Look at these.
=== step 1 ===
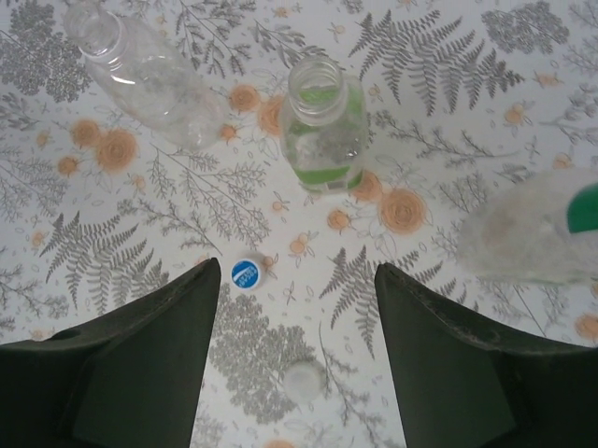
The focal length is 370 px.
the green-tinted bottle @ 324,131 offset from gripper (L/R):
1.5 cm right
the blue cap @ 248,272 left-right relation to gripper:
left
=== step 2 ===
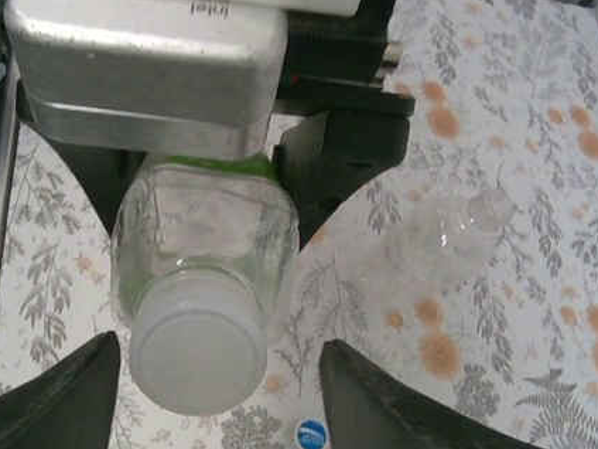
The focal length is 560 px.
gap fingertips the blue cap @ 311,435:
30.7 cm
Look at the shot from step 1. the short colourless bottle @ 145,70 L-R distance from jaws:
10.2 cm left
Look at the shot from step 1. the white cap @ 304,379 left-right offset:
0.5 cm right
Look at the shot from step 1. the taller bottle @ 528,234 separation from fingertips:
25.2 cm
